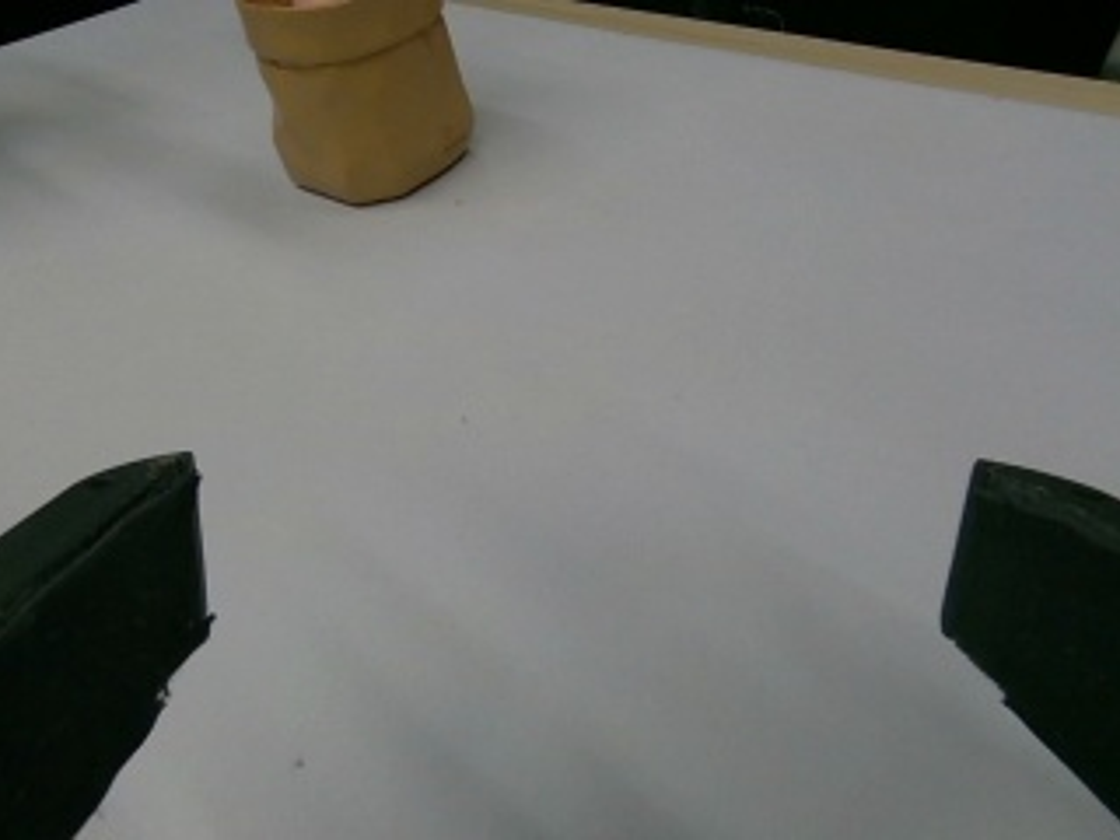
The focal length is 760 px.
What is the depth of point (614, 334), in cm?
23.4
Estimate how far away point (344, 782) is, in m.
0.147
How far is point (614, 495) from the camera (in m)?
0.189
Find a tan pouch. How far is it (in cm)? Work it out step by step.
Location: (358, 75)
Endpoints: (274, 111), (456, 63)
Size in the image = √((456 - 274)² + (111 - 63)²) = 188 px
Real size ≈ 7.6 cm
Distance = focal length × real size / size in the image = 760 × 7.6 / 188 = 30.7 cm
